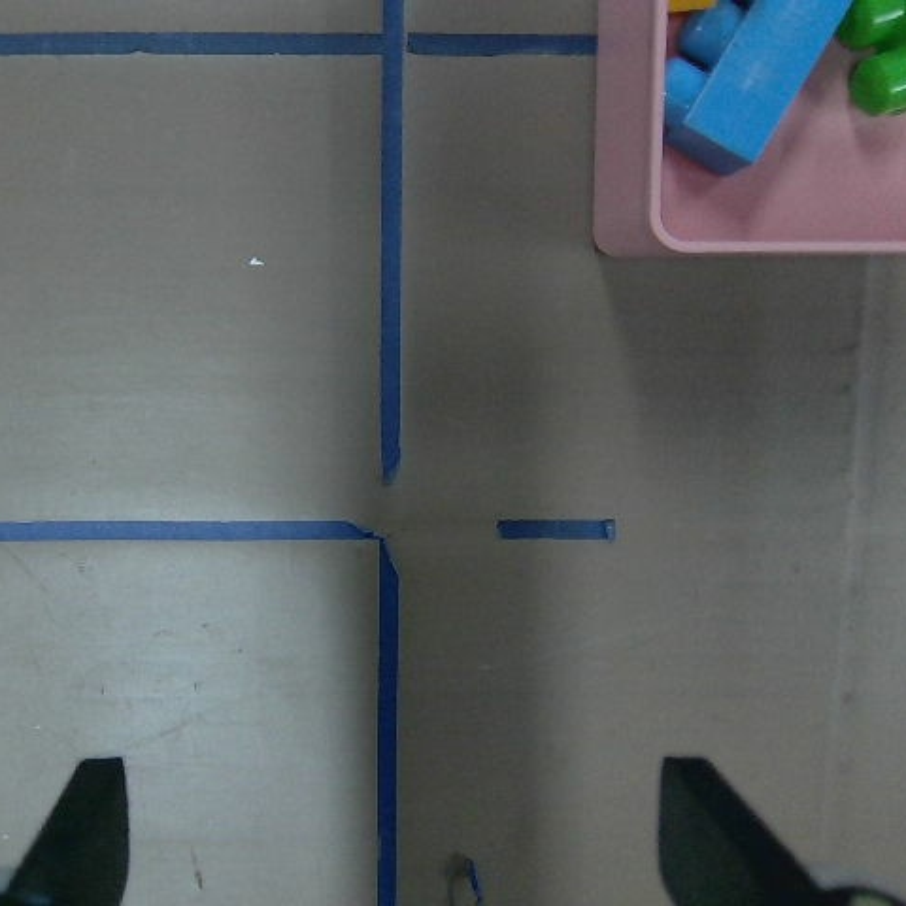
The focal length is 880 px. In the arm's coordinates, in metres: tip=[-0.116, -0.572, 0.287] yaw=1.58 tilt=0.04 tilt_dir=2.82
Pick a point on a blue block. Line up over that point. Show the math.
Blue block: pixel (738, 74)
Spot straight below the gripper: (353, 524)
Offset right in the image ≈ 0.175 m
Offset up in the image ≈ 0.205 m
Image right, in the arm's axes = (cos(yaw), sin(yaw)) = (cos(1.58), sin(1.58)) = (-0.009, 1.000)
Image up, in the arm's axes = (-sin(yaw), cos(yaw)) = (-1.000, -0.009)
Move = offset right · image right + offset up · image up = 0.175 · (-0.009, 1.000) + 0.205 · (-1.000, -0.009) = (-0.207, 0.173) m
New position = tip + move = (-0.116, -0.572) + (-0.207, 0.173) = (-0.323, -0.399) m
Distance to move = √((-0.207)² + 0.173²) = 0.270 m
Already lined up (within 0.02 m)? 0.270 ≥ 0.02, so no
